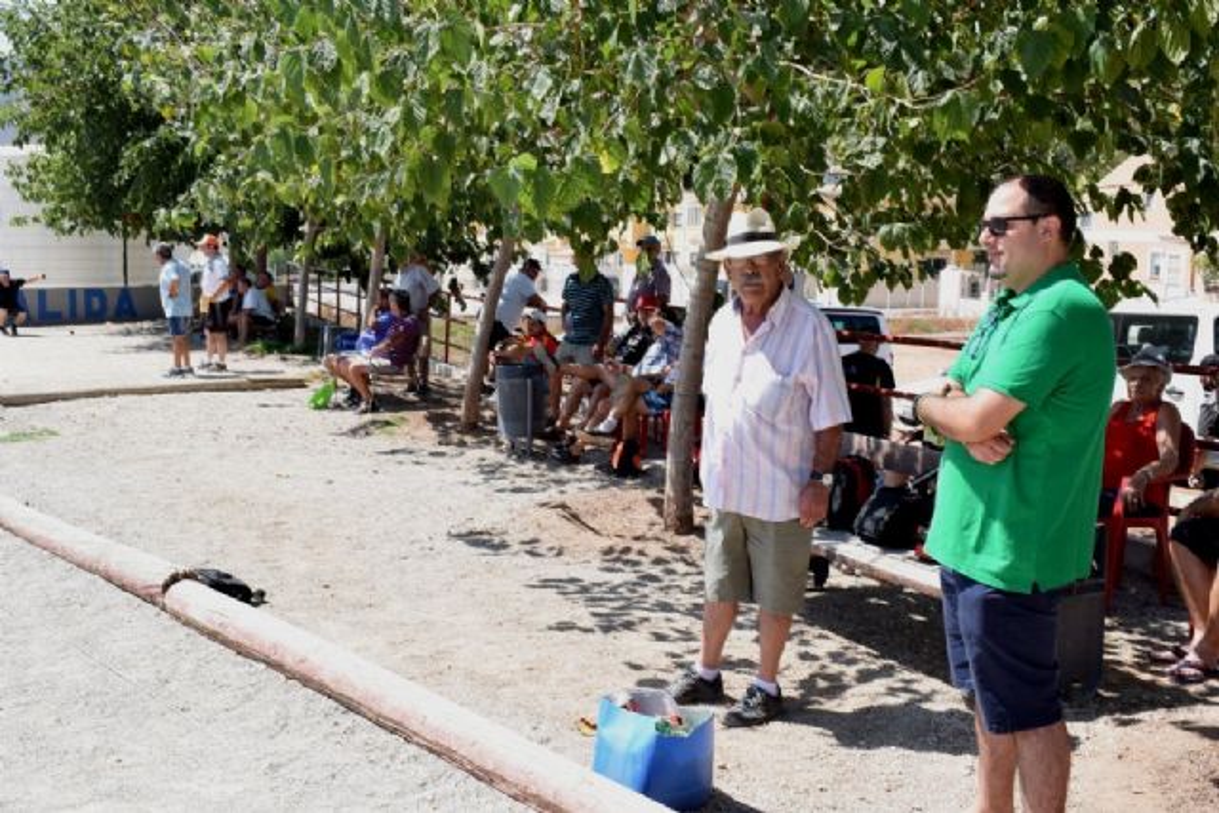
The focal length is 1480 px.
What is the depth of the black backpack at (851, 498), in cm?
709.4
